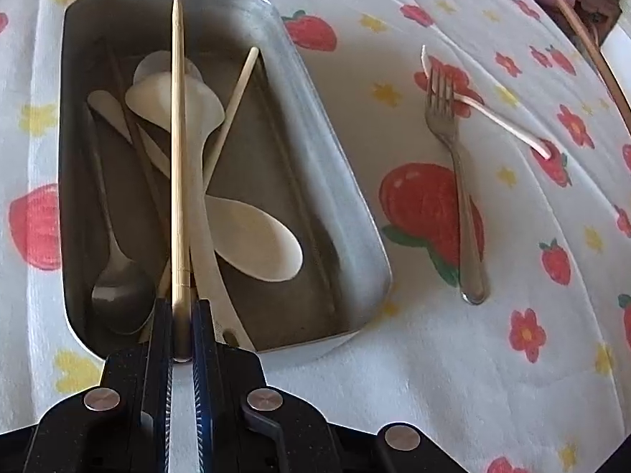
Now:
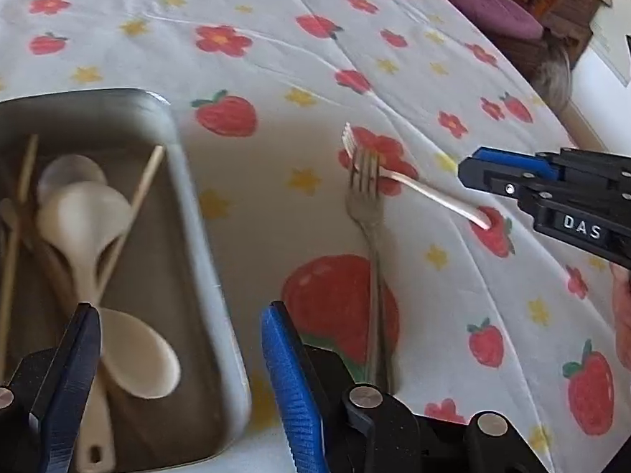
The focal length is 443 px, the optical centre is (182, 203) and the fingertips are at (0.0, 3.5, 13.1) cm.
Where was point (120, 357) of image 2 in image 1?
[232, 247]
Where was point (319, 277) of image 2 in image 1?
[410, 181]
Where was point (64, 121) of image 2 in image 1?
[159, 17]
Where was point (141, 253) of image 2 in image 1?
[243, 148]
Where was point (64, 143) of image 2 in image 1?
[155, 41]
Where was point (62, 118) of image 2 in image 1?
[157, 14]
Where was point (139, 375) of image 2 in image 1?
[256, 262]
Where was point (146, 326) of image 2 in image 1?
[260, 211]
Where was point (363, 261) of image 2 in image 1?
[447, 171]
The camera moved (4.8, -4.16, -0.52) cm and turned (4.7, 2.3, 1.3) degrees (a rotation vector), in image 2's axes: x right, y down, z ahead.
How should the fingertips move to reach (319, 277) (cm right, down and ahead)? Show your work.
Same point in image 1: (410, 181)
Lens distortion: too large to triangulate
Estimated depth ≈ 26.1 cm
Right of the camera ≈ 8.5 cm
Down from the camera ≈ 4.6 cm
Offset = (right, down, depth) - fingertips = (8.5, 4.6, 26.1) - (0.0, 3.5, 13.1) = (8.5, 1.1, 13.0) cm
Between the fingers? no
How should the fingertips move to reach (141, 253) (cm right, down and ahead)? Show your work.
Same point in image 1: (243, 148)
Lens distortion: small
Corrected for the turn = (243, 148) rotated by (-4.7, -2.3, -1.3) degrees = (224, 184)
Parallax in x = 224 - 141 = 83 px
Pixels from centre = 224 - 182 = 42 px
Depth = (focal length * move right - pixels from centre * move ahead) / parallax = (443 * 4.8 - 42 * (-0.52)) / 83 = (2126.4 - (-21.84)) / 83 = 2148.24 / 83 = 25.9 cm
Right of the camera = (x - centre x) * depth / focal length = (141 - 182) * 25.9 / 443 = -2.4 cm
Down from the camera = (y - centre y) * depth / focal length = (253 - 203) * 25.9 / 443 = 2.9 cm
Offset = (right, down, depth) - fingertips = (-2.4, 2.9, 25.9) - (0.0, 3.5, 13.1) = (-2.4, -0.6, 12.8) cm
Between the fingers? no
